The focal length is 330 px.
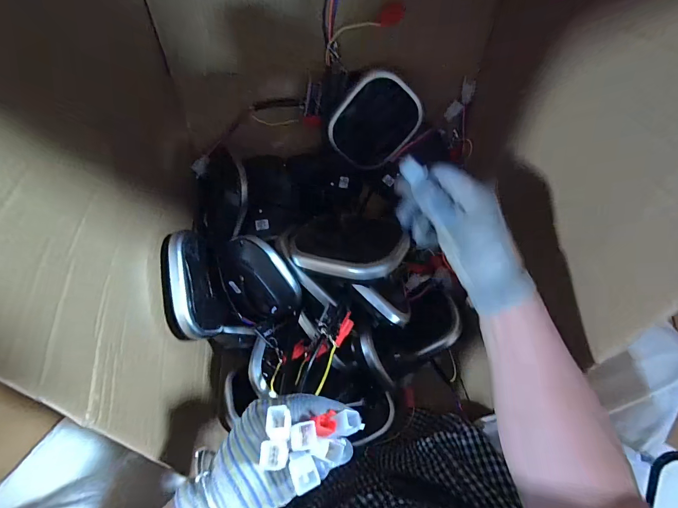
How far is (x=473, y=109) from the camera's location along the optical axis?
512 mm

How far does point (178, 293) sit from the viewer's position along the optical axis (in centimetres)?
39.5

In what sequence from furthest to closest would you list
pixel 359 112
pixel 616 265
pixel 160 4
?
pixel 359 112, pixel 160 4, pixel 616 265

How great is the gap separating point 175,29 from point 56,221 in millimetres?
302

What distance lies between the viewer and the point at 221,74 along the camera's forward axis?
463 mm

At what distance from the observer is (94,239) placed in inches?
11.39

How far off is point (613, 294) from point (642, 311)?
0.03m

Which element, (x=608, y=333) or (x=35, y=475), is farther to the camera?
(x=35, y=475)

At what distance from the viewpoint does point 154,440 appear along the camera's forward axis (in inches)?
12.01

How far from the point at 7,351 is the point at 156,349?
19.9cm

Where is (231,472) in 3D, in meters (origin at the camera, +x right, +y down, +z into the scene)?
(-0.080, 0.165, 0.249)

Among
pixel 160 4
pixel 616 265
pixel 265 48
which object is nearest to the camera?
pixel 616 265

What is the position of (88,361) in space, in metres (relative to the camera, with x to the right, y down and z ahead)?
(-0.179, 0.078, 0.243)

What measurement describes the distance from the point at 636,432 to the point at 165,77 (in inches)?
26.89

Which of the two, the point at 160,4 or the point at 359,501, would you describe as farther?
the point at 160,4

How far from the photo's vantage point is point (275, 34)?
1.435ft

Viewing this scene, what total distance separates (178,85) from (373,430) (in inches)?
22.36

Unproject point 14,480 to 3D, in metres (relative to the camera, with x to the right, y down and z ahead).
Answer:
(-0.310, 0.217, 0.325)

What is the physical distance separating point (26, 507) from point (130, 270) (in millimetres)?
245

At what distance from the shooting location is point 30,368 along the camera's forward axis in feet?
0.62

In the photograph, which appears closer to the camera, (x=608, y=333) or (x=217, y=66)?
(x=608, y=333)

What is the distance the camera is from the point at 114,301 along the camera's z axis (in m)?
0.30

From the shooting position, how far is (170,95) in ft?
1.49
